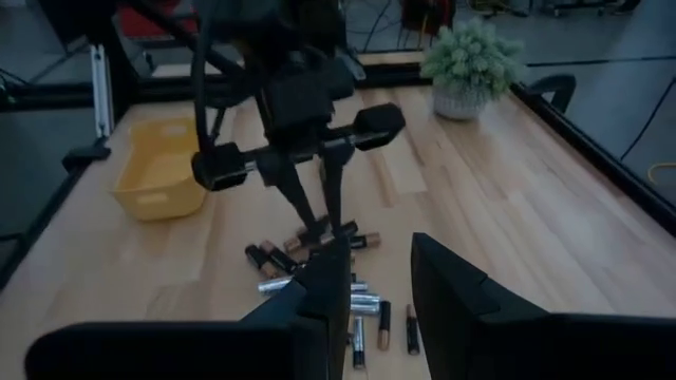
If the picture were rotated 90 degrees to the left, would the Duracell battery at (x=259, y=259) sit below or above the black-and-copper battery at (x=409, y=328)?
below
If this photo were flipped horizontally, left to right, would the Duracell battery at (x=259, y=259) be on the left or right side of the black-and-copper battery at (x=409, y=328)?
right
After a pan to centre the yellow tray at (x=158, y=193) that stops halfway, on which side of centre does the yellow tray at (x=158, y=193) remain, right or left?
left
